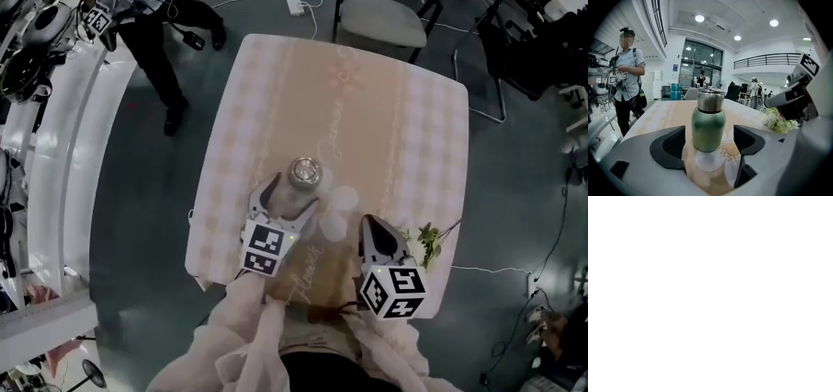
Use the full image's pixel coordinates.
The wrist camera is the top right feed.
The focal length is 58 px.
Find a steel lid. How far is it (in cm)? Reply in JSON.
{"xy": [711, 101], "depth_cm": 9.0}
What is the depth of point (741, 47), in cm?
423.1
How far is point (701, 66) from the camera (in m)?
4.297
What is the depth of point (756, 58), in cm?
327.3
